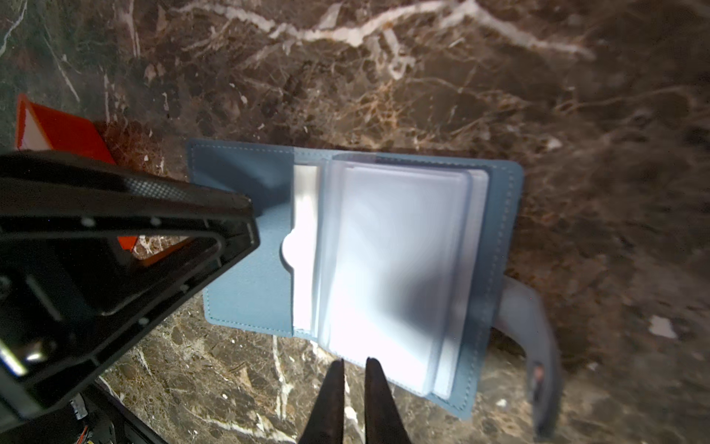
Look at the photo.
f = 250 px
1. Roughly how far is the surface at (x=236, y=289) from the surface at (x=393, y=308) in the actual scene? Tell me briefly.
That's roughly 92 mm.
2. Roughly how far is the surface at (x=85, y=54) from the surface at (x=148, y=312) in the actual scene? Tell me briefly.
That's roughly 273 mm.
3. Roughly how far is the surface at (x=176, y=347) from the surface at (x=565, y=385) in the actual scene? Tell me briefly.
That's roughly 281 mm.
4. How far from the camera would you say the surface at (x=393, y=308) is? Tell me briefly.
Maybe 117 mm.
5. Where along the depth axis is the surface at (x=148, y=312), counting from the camera? Tell me briefly.
88 mm from the camera.
6. Let me know the depth of the surface at (x=565, y=385). Tell me briefly.
99 mm.
7. What's the depth to the surface at (x=236, y=289)? Tell me briefly.
That's 145 mm.
8. Give me the depth of the surface at (x=554, y=180). Tell me briefly.
Maybe 91 mm.
